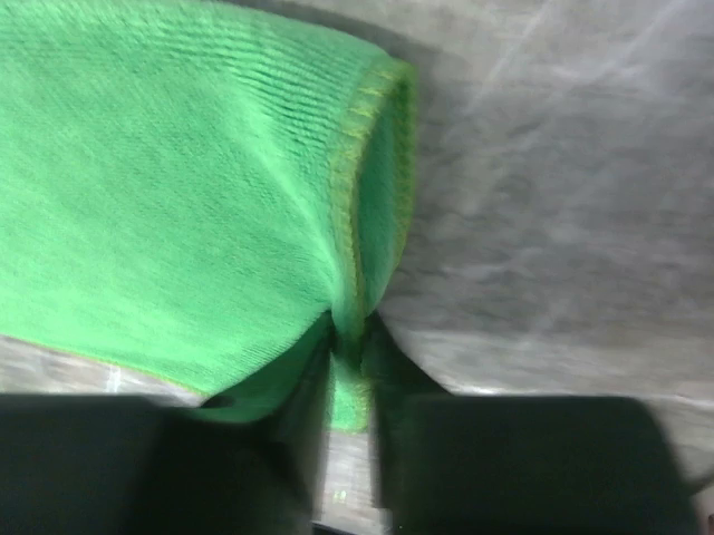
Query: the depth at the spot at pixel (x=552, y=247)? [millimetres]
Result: 111 millimetres
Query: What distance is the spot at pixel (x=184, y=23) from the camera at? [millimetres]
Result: 85 millimetres
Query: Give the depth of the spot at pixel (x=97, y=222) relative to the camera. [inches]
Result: 5 inches
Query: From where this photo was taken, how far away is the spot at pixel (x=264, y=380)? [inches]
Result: 3 inches
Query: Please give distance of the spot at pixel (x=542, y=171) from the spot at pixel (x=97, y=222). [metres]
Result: 0.13 metres
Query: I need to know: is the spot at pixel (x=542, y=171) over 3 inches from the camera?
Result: Yes
